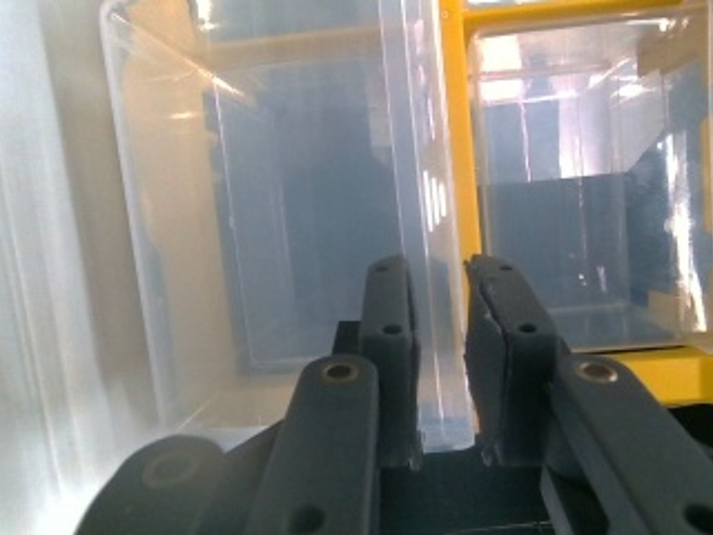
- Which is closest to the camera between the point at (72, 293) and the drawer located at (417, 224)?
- the drawer located at (417, 224)
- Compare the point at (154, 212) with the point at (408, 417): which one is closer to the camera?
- the point at (408, 417)
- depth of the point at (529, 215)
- 19.4 cm
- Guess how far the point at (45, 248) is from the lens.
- 11.3 cm
